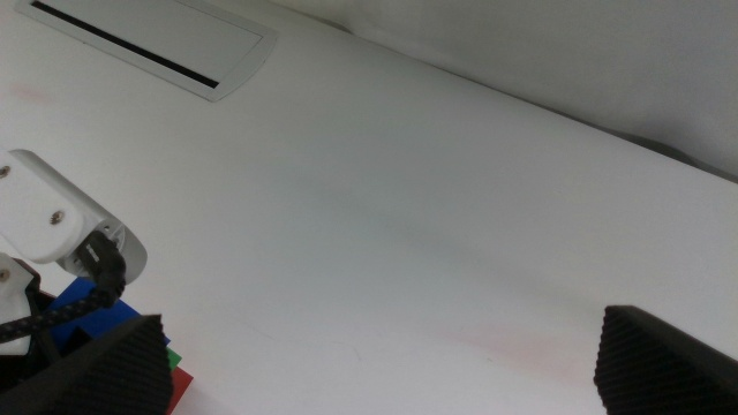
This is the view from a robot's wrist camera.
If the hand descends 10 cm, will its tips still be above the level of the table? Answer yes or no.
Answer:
Yes.
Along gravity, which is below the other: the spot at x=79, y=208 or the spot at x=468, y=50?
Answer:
spot at x=468, y=50
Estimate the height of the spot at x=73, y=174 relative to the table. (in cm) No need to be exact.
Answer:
0
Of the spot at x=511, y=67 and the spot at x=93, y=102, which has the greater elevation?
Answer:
spot at x=511, y=67
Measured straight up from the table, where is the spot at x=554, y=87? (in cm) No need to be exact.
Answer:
2
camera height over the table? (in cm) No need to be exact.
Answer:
44
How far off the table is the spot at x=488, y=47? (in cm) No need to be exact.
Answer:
5
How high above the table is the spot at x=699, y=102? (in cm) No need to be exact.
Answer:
6
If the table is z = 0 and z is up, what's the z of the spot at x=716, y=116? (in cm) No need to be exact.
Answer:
5
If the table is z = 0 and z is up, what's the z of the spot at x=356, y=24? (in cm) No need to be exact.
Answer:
2
